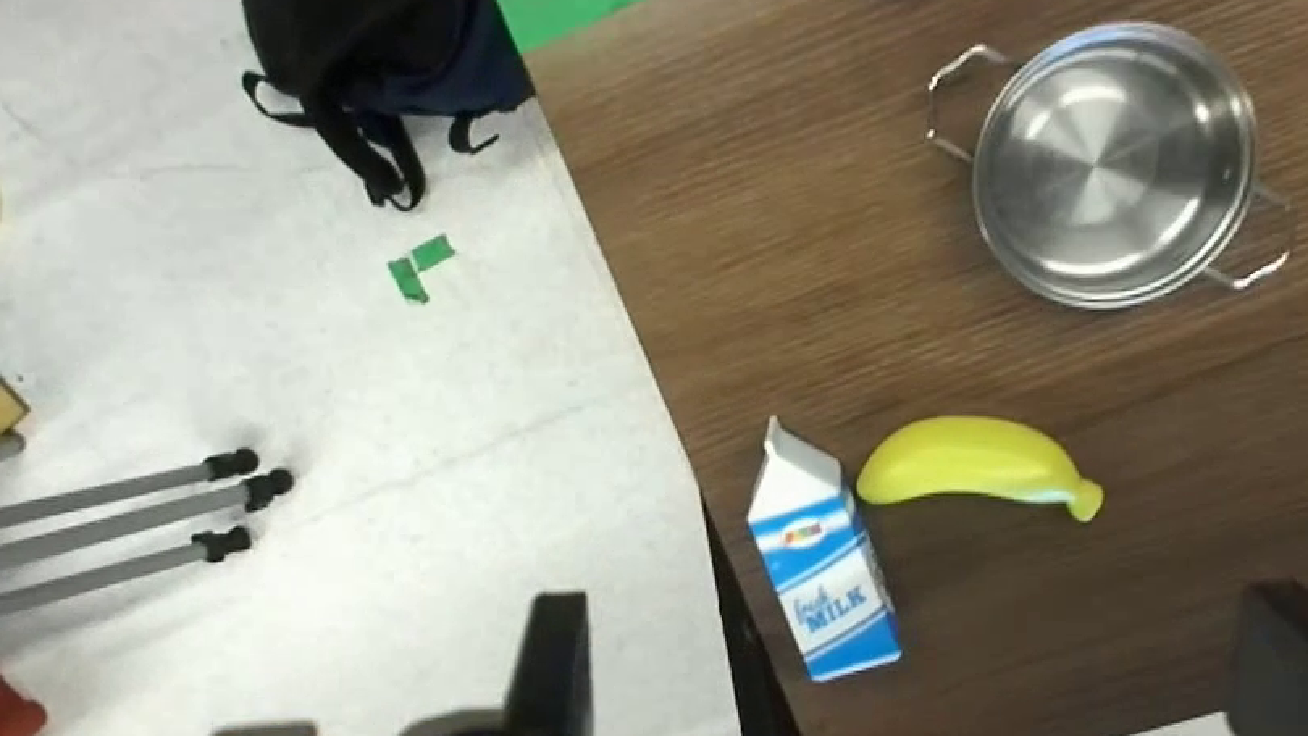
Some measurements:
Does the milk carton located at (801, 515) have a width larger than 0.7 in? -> yes
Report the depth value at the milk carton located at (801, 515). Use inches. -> about 18.7 in
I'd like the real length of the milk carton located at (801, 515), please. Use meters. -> about 0.109 m
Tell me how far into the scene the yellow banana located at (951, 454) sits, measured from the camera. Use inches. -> about 18.8 in
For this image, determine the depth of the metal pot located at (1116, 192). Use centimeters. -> about 45.8 cm
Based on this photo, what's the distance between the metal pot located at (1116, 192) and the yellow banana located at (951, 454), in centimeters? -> about 11.8 cm
